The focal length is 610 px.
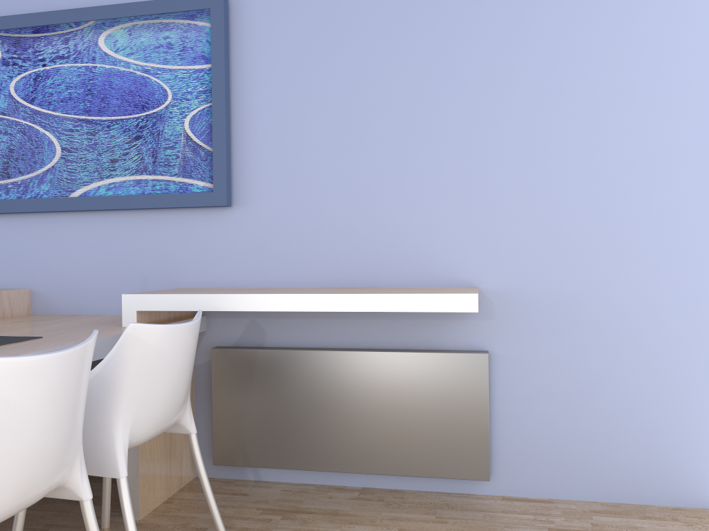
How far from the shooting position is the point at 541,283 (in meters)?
2.42

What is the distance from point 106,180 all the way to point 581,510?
2379 millimetres

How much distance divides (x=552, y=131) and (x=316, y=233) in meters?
1.04

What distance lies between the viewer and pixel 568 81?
2.39 meters

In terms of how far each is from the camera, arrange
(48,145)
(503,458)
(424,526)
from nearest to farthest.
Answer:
(424,526), (503,458), (48,145)

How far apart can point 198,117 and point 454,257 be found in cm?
124

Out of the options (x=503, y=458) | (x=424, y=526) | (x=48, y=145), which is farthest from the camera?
(x=48, y=145)

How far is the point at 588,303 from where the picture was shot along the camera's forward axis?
2389 millimetres

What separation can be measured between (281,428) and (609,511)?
1310 mm

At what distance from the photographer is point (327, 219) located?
2592 mm

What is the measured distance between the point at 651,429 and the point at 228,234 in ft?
6.17

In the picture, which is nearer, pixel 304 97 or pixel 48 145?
pixel 304 97

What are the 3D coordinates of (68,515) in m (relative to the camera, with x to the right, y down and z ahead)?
(-1.08, 0.95, 2.33)

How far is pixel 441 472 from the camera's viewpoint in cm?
243

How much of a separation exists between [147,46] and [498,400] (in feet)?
6.94

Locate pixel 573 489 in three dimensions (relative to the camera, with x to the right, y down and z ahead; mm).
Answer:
(860, 881, 2409)

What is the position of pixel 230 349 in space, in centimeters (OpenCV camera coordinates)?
(-53, 36, 260)

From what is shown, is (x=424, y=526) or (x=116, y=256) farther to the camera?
(x=116, y=256)

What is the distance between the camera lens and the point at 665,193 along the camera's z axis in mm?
2329

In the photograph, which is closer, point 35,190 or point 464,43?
point 464,43

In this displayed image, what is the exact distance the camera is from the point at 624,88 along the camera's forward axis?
235 cm

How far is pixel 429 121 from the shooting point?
250cm

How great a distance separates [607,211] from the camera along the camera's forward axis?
2.37 metres
